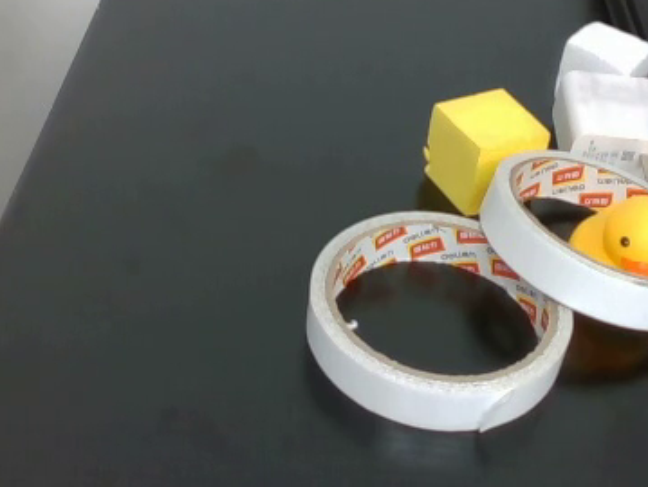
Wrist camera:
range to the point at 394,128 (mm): 492
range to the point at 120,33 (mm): 532
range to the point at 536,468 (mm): 348
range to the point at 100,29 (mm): 534
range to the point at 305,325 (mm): 386
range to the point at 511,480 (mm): 343
